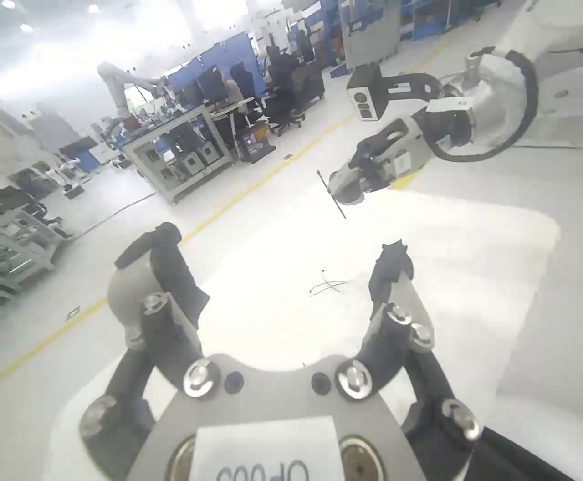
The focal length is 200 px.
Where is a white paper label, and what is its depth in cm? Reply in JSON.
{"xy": [292, 450], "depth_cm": 4.7}
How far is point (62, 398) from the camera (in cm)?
137.8
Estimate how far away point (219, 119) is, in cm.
298.9
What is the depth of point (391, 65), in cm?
392.2
